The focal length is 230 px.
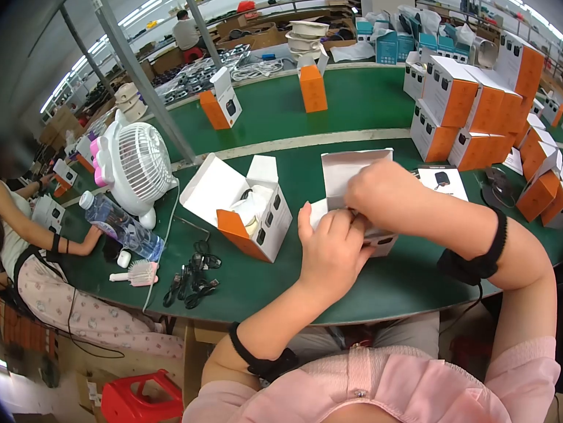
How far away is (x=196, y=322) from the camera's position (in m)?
0.755

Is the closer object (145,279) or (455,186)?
(455,186)

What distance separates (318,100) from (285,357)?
23.91 inches

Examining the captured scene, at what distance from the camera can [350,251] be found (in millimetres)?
246

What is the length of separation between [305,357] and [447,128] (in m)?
0.593

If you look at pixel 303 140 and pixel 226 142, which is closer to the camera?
pixel 303 140

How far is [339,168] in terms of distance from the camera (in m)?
0.283

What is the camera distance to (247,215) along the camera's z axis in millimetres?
327

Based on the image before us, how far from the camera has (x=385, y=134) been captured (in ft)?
1.624

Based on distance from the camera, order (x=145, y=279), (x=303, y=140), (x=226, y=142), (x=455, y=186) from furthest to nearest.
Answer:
(x=226, y=142) → (x=303, y=140) → (x=145, y=279) → (x=455, y=186)

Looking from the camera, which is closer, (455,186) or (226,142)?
(455,186)

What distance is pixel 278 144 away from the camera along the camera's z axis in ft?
1.801

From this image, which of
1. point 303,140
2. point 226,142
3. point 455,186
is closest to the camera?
point 455,186

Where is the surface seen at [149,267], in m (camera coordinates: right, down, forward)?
(-0.303, 0.125, 0.439)

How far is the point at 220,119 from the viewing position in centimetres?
62.8

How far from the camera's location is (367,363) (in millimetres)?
219

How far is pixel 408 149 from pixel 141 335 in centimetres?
116.5

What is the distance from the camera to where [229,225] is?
312 mm

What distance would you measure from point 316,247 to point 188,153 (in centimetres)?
45.8

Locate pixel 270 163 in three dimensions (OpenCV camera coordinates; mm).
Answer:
(-18, -75, 347)

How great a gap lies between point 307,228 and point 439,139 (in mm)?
346

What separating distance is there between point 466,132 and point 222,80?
61.9 cm

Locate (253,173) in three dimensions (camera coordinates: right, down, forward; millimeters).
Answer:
(-46, -62, 359)
